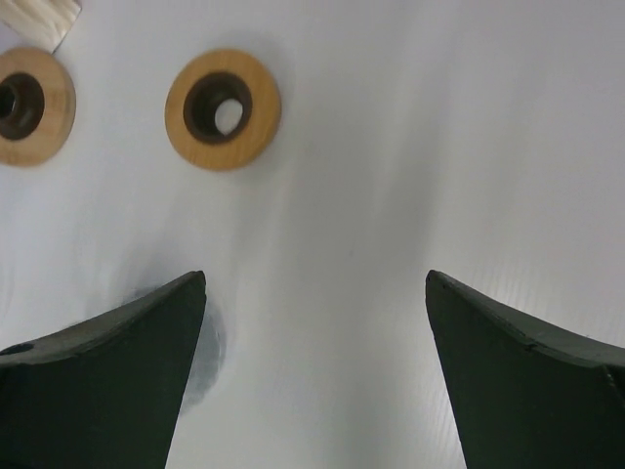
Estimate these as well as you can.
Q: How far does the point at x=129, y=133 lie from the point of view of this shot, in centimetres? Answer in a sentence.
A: The camera sees the point at x=129, y=133 at a depth of 35.7 cm.
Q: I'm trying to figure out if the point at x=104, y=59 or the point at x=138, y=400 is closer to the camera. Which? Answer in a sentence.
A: In this photo, of the point at x=104, y=59 and the point at x=138, y=400, the one closer to the camera is the point at x=138, y=400.
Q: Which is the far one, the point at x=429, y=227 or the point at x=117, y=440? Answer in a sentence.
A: As for the point at x=429, y=227 and the point at x=117, y=440, the farther away is the point at x=429, y=227.
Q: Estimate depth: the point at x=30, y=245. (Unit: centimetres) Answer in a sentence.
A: The distance between the lens and the point at x=30, y=245 is 38.5 cm.
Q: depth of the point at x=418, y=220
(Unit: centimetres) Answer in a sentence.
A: From where the picture was taken, the point at x=418, y=220 is about 28.5 cm away.
